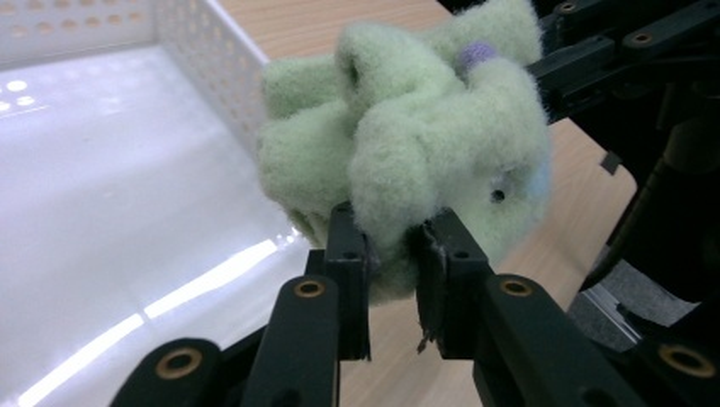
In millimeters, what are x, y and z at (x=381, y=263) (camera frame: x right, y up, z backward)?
(5, -14, -84)

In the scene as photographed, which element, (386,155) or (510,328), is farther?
(386,155)

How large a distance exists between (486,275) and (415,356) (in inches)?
7.97

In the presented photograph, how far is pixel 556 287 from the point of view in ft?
1.066

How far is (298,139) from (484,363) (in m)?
0.064

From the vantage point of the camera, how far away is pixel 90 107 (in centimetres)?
26.0

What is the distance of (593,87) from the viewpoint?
0.129m

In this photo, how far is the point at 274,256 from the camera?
0.822 ft

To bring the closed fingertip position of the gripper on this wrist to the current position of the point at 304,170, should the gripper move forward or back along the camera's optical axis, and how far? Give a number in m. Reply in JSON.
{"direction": "back", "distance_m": 0.025}

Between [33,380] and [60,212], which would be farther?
[60,212]

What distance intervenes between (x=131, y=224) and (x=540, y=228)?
345mm

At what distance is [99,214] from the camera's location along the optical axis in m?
0.225

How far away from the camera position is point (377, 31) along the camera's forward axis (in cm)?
8.5

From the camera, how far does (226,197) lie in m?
0.261

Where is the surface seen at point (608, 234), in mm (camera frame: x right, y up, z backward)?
(265, -33, -391)

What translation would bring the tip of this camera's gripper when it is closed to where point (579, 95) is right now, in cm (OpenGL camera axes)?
(7.0, 4.7, -1.9)

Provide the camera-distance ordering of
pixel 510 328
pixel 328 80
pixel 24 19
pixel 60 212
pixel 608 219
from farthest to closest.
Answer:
pixel 608 219 → pixel 24 19 → pixel 60 212 → pixel 328 80 → pixel 510 328

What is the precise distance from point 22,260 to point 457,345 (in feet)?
0.786

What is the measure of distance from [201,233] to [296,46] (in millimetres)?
231

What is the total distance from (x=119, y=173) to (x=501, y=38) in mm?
241

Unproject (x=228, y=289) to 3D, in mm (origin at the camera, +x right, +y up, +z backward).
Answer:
(-82, -53, -229)

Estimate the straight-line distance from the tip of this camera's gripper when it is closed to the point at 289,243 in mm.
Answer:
159

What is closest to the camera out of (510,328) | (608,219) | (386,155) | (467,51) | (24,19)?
(510,328)

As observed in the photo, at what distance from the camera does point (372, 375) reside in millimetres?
231

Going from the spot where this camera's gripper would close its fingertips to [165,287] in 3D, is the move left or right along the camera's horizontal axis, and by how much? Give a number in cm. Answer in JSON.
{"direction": "left", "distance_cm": 12.5}

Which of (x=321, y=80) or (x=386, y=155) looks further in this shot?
(x=321, y=80)

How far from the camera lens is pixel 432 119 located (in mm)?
79
